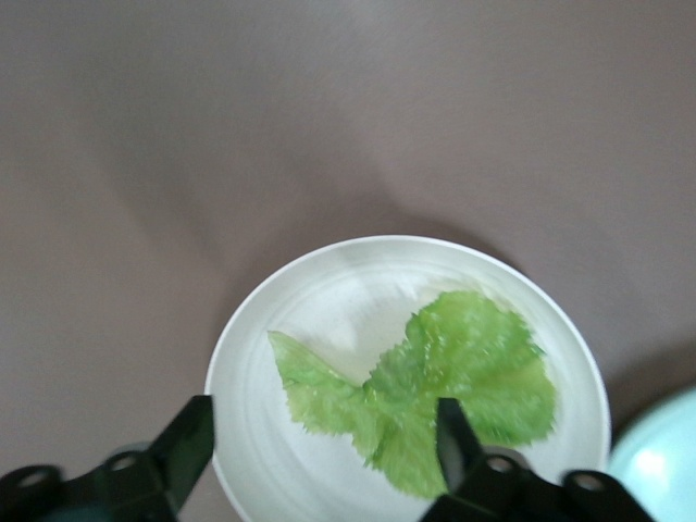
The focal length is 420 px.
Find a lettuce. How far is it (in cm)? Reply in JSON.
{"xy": [468, 350], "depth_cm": 23.2}
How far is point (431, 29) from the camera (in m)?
0.226
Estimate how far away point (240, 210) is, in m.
0.258
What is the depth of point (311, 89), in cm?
24.0
